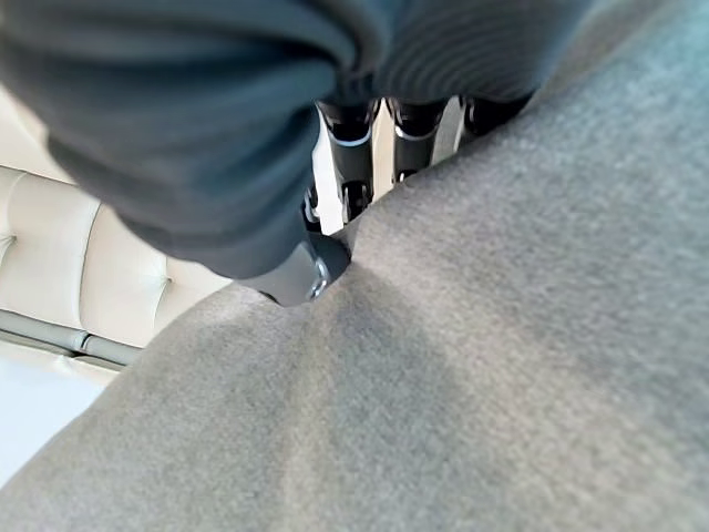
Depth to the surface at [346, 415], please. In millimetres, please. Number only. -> 102
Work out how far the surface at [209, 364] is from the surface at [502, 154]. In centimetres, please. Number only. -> 11
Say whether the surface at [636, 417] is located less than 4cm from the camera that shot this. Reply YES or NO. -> NO.
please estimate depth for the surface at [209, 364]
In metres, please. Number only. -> 0.12
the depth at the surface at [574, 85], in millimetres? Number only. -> 82
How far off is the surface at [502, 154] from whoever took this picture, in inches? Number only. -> 3
